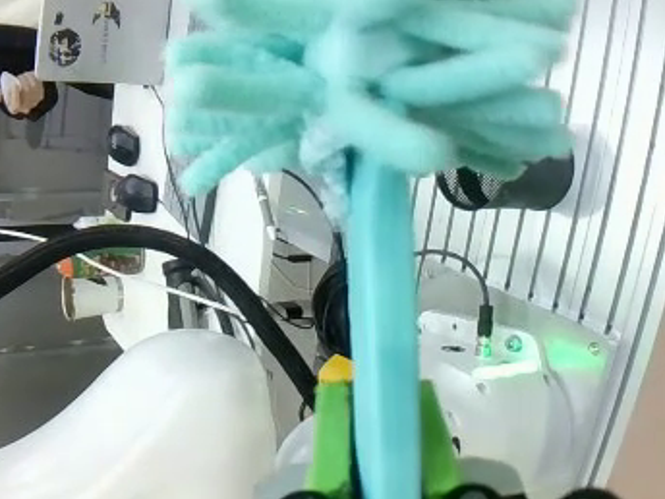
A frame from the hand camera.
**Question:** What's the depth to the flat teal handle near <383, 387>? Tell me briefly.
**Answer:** Approximately 4.2 inches.

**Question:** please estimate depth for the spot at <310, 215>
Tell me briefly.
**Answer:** About 32.2 inches from the camera.

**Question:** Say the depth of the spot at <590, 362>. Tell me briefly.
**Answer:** Maybe 22.2 inches.

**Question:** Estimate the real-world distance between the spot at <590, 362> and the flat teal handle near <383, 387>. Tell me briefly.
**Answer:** Just about 20.1 inches.

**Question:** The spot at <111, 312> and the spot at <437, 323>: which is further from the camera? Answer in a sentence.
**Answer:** The spot at <111, 312>, it's more distant.

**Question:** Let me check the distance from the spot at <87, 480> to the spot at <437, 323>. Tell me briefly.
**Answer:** About 15.2 inches, straight-line.

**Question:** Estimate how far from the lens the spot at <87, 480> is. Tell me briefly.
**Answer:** About 14.0 inches.

